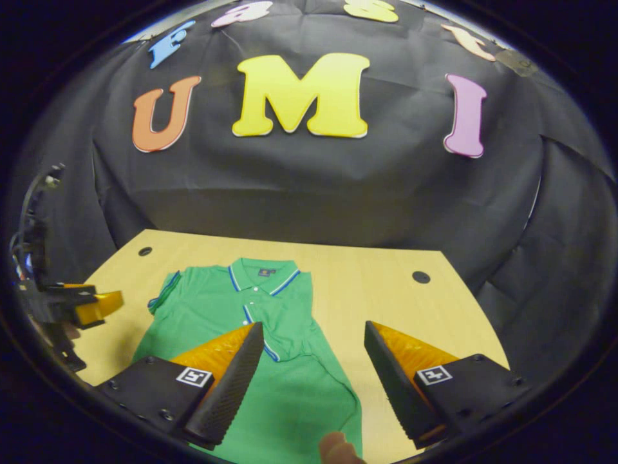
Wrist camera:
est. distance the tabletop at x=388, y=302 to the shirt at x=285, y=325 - 9.2 inches
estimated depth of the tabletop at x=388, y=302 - 16.2 inches
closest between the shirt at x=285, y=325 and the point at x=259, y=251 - the shirt at x=285, y=325
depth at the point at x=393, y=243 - 24.5 inches
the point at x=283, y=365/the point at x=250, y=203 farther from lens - the point at x=250, y=203
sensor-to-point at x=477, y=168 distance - 17.2 inches
